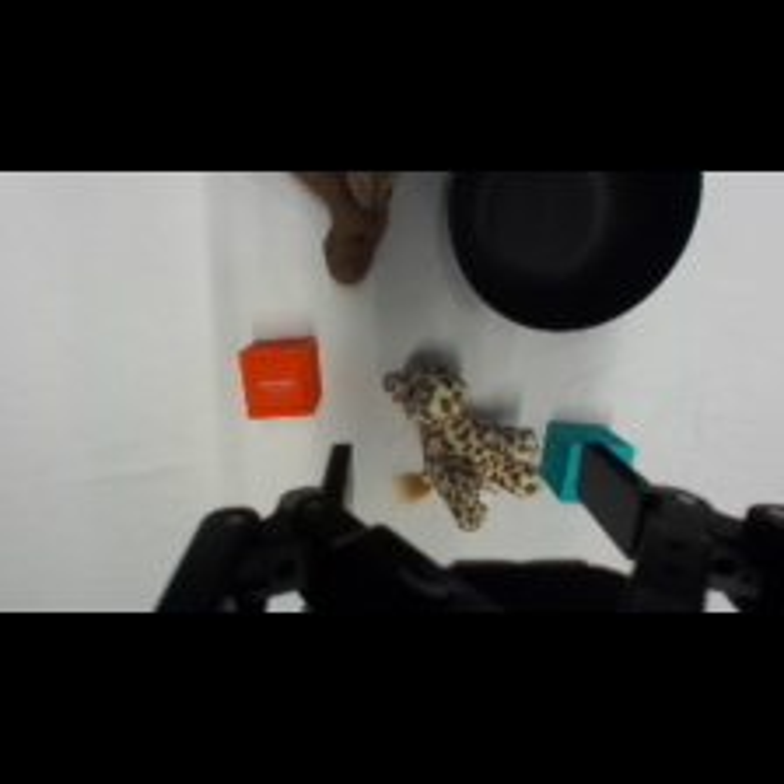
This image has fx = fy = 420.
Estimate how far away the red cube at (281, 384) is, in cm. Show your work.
Real span ~ 5.9 cm
Opposite edges: (277, 342), (284, 415)
Span in the image = sqrt((284 - 277)**2 + (415 - 342)**2) = 73 px
Distance = focal length * real span / span in the image = 420 * 5.9 / 73 = 33.9 cm
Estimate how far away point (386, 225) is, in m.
0.354
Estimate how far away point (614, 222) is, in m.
0.350
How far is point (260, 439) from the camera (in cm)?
40.7
